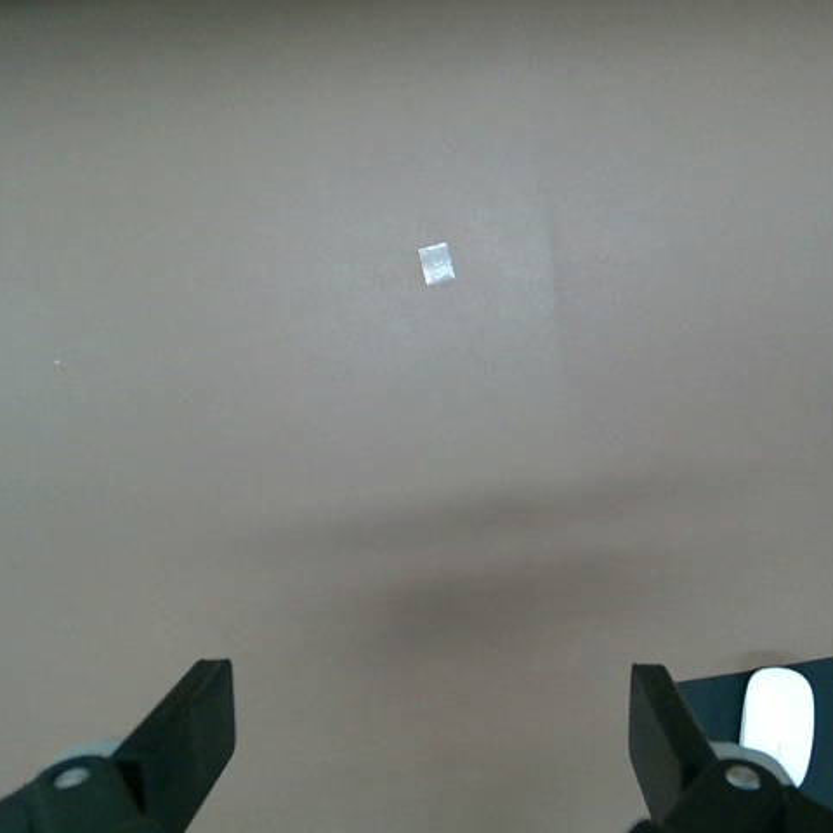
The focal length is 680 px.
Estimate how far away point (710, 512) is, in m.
0.564
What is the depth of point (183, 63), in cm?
52.8
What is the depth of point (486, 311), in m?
0.549
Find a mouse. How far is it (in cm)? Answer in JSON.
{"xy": [776, 712], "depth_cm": 56.3}
